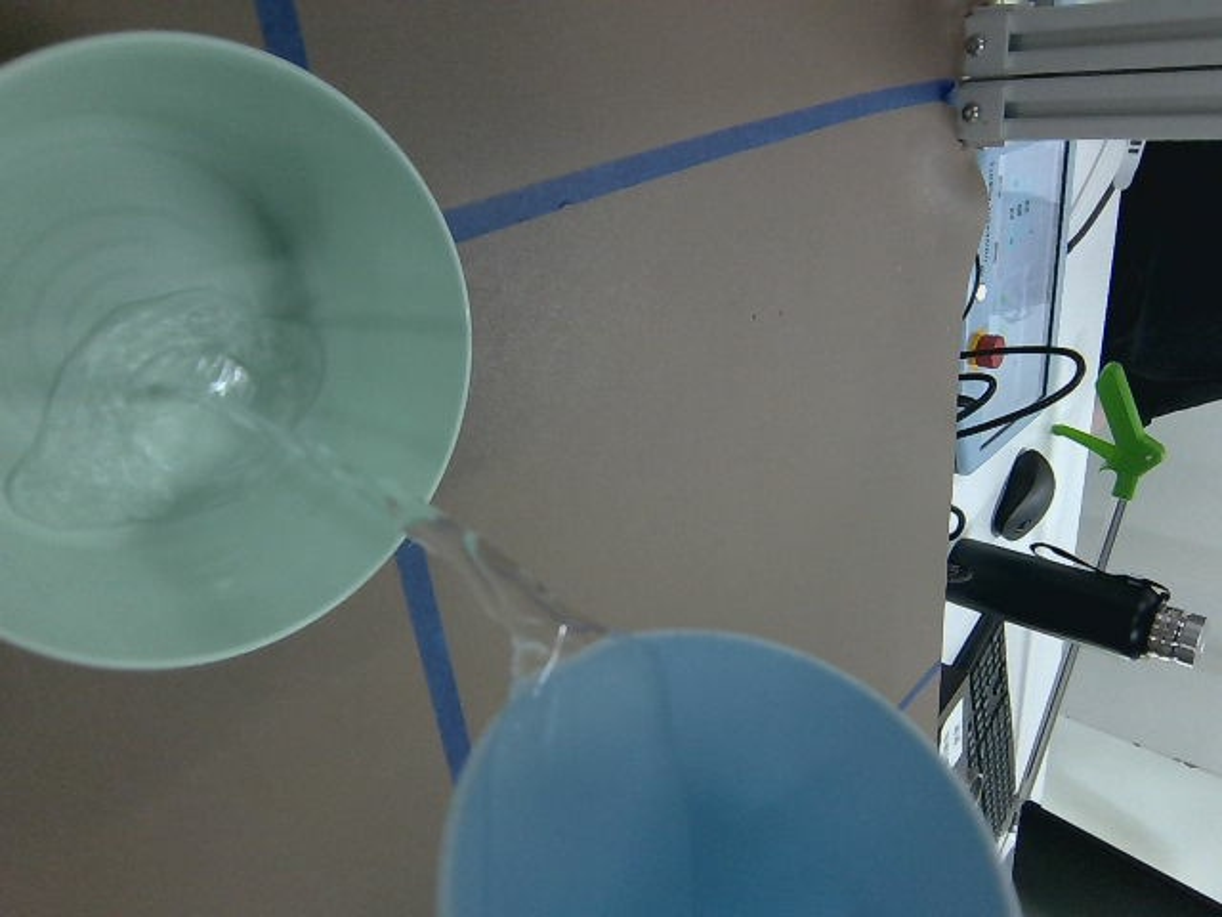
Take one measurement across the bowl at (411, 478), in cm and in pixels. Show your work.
Actual size ~ 12.0 cm
Edge pixels: (235, 44), (235, 656)
Size in the image = 656 - 44 = 612 px
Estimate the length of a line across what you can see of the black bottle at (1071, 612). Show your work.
Actual size ~ 7.4 cm
Edge pixels: (1063, 638), (1086, 565)
Size in the image = sqrt((1086 - 1063)**2 + (638 - 565)**2) = 77 px
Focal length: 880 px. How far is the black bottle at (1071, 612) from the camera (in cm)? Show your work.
Distance = focal length * actual size / size in the image = 880 * 7.4 / 77 = 84.6 cm
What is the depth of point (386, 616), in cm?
26.9
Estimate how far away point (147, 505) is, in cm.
20.5
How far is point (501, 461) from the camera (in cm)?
29.1
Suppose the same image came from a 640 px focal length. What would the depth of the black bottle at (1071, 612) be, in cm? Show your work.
Distance = focal length * actual size / size in the image = 640 * 7.4 / 77 = 61.5 cm
